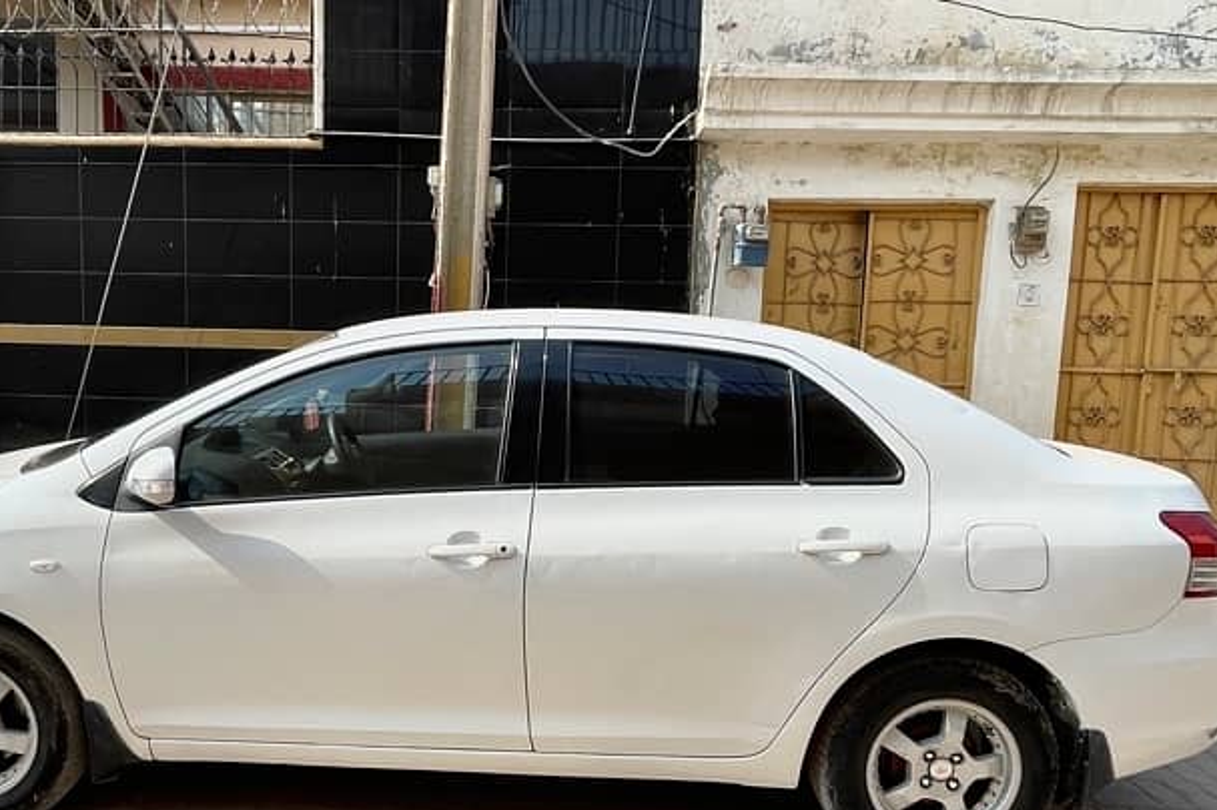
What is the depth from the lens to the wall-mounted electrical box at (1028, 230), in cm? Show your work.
Opposite edges: (1030, 204), (1030, 256)
True span across the line of sight ≈ 33.3 cm
Span in pixels = 256 − 204 = 52 px
Focal length ≈ 1050 px
Depth = focal length × true span ÷ span in pixels = 1050 × 33.3 ÷ 52 = 672.4 cm
